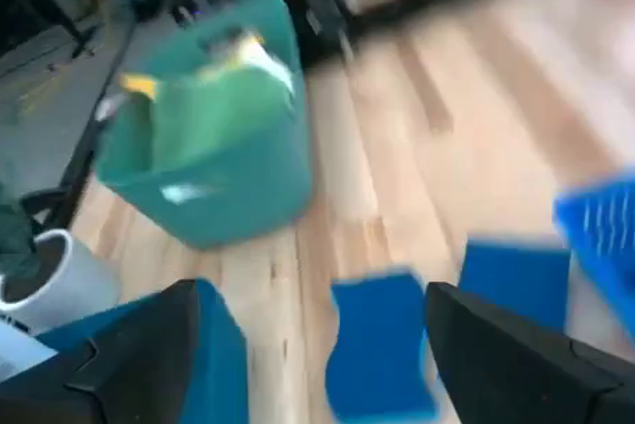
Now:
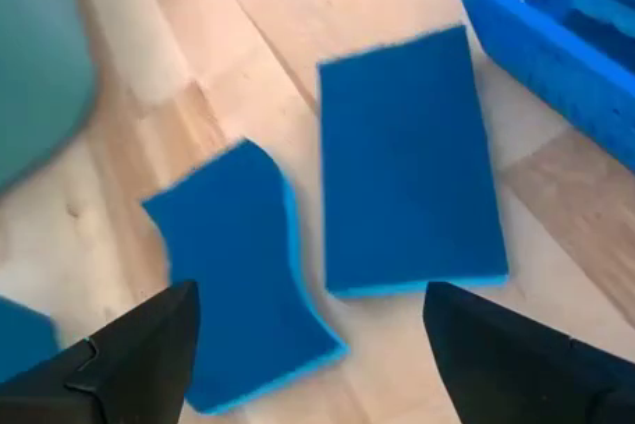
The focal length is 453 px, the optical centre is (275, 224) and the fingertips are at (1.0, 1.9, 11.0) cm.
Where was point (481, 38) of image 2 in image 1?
[580, 263]
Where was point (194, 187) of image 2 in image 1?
[367, 289]
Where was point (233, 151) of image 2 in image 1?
[398, 277]
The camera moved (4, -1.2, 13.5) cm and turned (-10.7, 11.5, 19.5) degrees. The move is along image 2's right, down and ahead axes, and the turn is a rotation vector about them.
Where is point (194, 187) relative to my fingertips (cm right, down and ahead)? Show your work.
Match in image 1: (367, 289)
Lens distortion: small
Corrected for the turn = (367, 289) rotated by (10.7, -11.5, -19.5) degrees = (278, 186)
Parallax in x = 278 − 194 = 84 px
Pixels from centre = 278 − 275 = 3 px
Depth = (focal length × move right − pixels from centre × move ahead) ÷ parallax = (453 × 4 − 3 × 13.5) ÷ 84 = (1812 − 40.5) ÷ 84 = 1771.5 ÷ 84 = 21.1 cm
Right of the camera = (x − centre x) × depth ÷ focal length = (194 − 275) × 21.1 ÷ 453 = -3.8 cm
Down from the camera = (y − centre y) × depth ÷ focal length = (187 − 224) × 21.1 ÷ 453 = -1.7 cm
Offset = (right, down, depth) − fingertips = (-3.8, -1.7, 21.1) − (1.0, 1.9, 11.0) = (-4.8, -3.6, 10.1) cm
Between the fingers? no
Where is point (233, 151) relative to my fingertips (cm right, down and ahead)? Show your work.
Match in image 1: (398, 277)
Lens distortion: small
Corrected for the turn = (398, 277) rotated by (10.7, -11.5, -19.5) degrees = (302, 165)
Parallax in x = 302 − 233 = 69 px
Pixels from centre = 302 − 275 = 27 px
Depth = (focal length × move right − pixels from centre × move ahead) ÷ parallax = (453 × 4 − 27 × 13.5) ÷ 69 = (1812 − 364.5) ÷ 69 = 1447.5 ÷ 69 = 21.0 cm
Right of the camera = (x − centre x) × depth ÷ focal length = (233 − 275) × 21.0 ÷ 453 = -1.9 cm
Down from the camera = (y − centre y) × depth ÷ focal length = (151 − 224) × 21.0 ÷ 453 = -3.4 cm
Offset = (right, down, depth) − fingertips = (-1.9, -3.4, 21.0) − (1.0, 1.9, 11.0) = (-2.9, -5.3, 10.0) cm
Between the fingers? no
